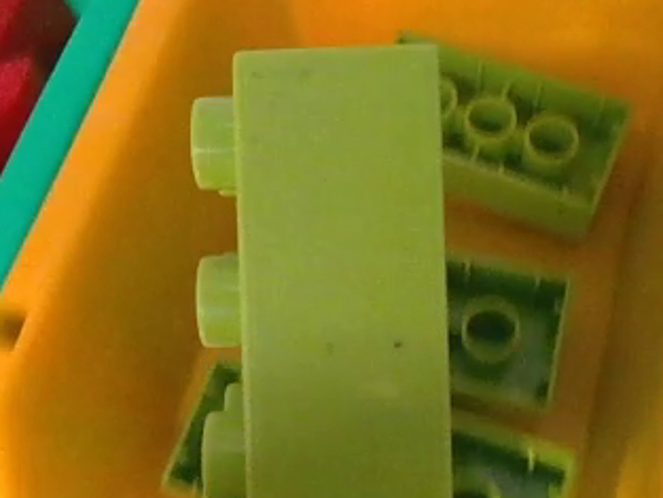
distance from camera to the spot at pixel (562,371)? 0.203 m
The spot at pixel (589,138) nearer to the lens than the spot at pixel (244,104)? No
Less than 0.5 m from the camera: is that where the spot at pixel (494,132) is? Yes
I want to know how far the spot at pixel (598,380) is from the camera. 0.200 m
